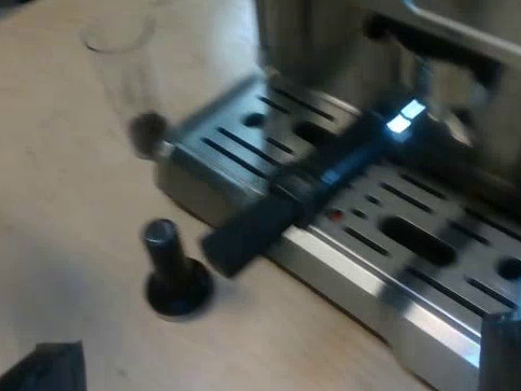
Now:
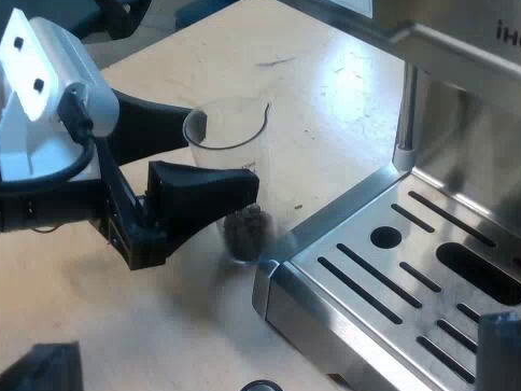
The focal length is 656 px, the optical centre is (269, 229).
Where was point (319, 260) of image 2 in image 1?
[203, 140]
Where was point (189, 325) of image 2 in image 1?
[105, 208]
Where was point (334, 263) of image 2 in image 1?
[215, 141]
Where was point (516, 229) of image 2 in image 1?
[350, 107]
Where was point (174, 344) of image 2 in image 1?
[94, 222]
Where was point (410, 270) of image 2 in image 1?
[273, 142]
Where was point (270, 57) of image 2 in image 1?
out of view
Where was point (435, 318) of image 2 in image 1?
hidden
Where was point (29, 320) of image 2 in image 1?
out of view
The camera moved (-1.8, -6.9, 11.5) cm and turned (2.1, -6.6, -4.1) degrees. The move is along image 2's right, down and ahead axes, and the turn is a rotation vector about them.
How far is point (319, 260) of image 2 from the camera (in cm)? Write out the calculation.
In image 1: (203, 140)
Lens distortion: small
Without the rotation = (203, 140) rotated by (-2.1, 6.6, 4.1) degrees = (284, 163)
Shift in y = 163 - 260 = -97 px
Pixels from centre = 163 - 229 = -66 px
Depth = (focal length * move down - pixels from centre * move ahead) / shift = (656 * (-6.9) - (-66) * 11.5) / (-97) = (-4526.4 - (-759)) / (-97) = -3767.4 / (-97) = 38.8 cm
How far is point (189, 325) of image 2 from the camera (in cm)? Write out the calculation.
In image 1: (105, 208)
Lens distortion: small
Without the rotation = (105, 208) rotated by (-2.1, 6.6, 4.1) degrees = (184, 224)
Shift in y = 224 - 325 = -101 px
Pixels from centre = 224 - 229 = -5 px
Depth = (focal length * move down - pixels from centre * move ahead) / shift = (656 * (-6.9) - (-5) * 11.5) / (-101) = (-4526.4 - (-57.5)) / (-101) = -4468.9 / (-101) = 44.2 cm
